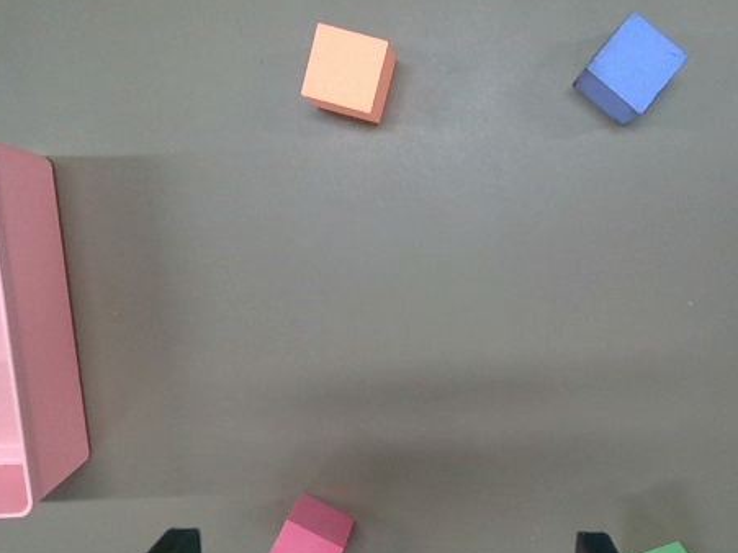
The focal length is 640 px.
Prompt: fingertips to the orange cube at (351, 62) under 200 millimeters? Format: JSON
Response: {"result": false}

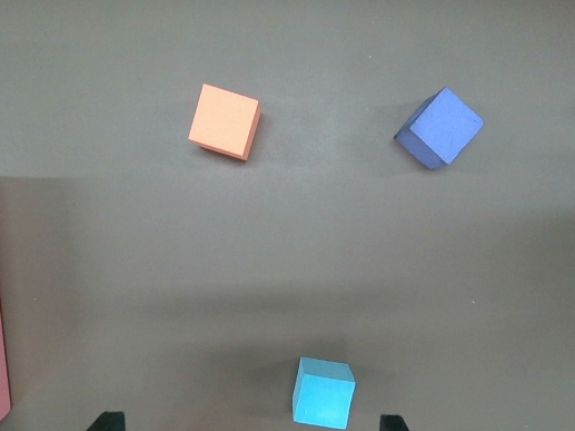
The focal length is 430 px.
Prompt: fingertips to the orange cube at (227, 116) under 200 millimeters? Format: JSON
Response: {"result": false}

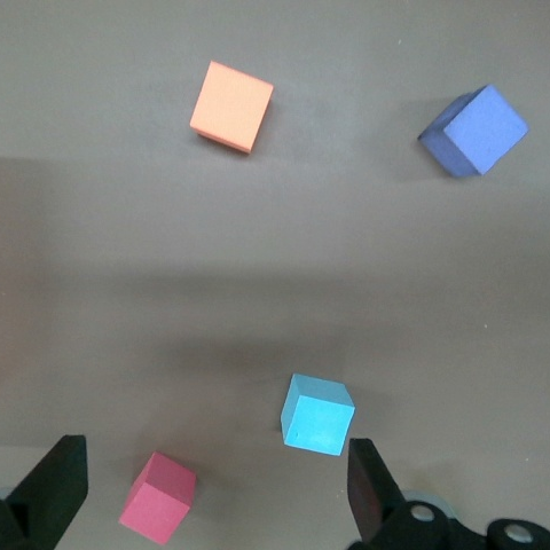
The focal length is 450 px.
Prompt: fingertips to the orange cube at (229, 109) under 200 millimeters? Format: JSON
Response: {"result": false}

